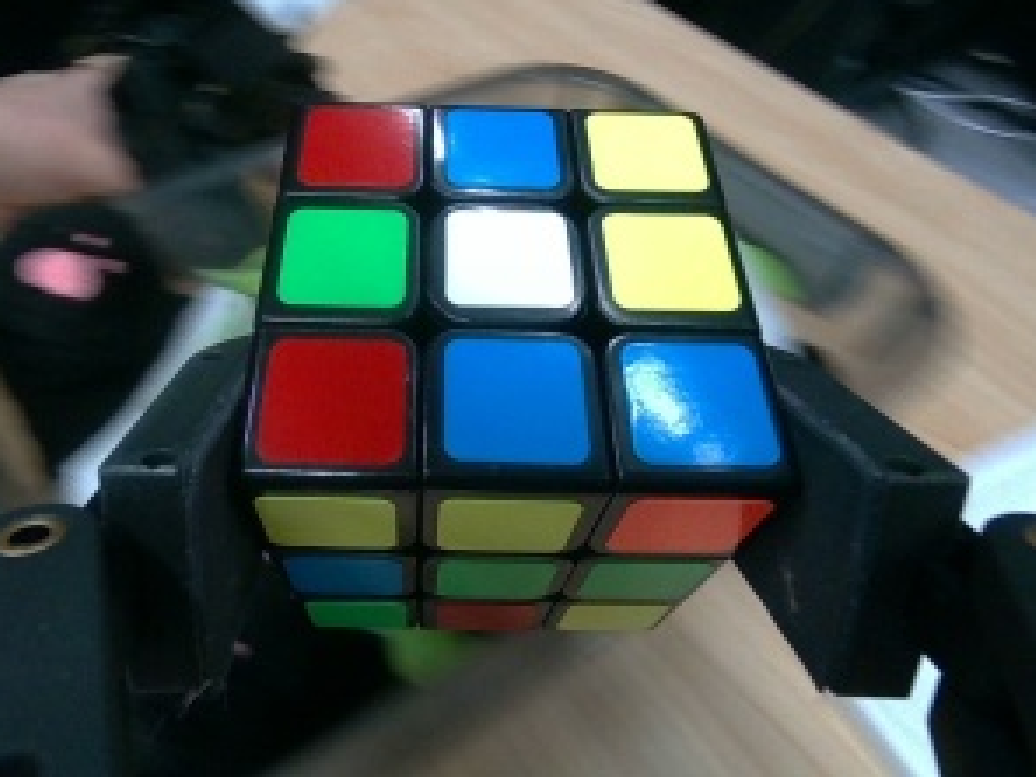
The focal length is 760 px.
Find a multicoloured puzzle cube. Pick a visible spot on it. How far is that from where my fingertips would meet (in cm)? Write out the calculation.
Where the fingertips would meet: at (475, 400), depth ≈ 11.2 cm
Multicoloured puzzle cube: at (516, 456), depth ≈ 8.0 cm
Ahead = object depth − fingertip depth = 8.0 − 11.2 = -3.2 cm
Right of the fingertips ≈ 0.2 cm
Down from the fingertips ≈ 0.4 cm
Total distance = √(ahead² + right² + down²) = √((-3.2)² + 0.2² + 0.4²) = 3.2 cm
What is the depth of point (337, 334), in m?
0.09
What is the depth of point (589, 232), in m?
0.10
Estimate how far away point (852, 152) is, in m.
0.47
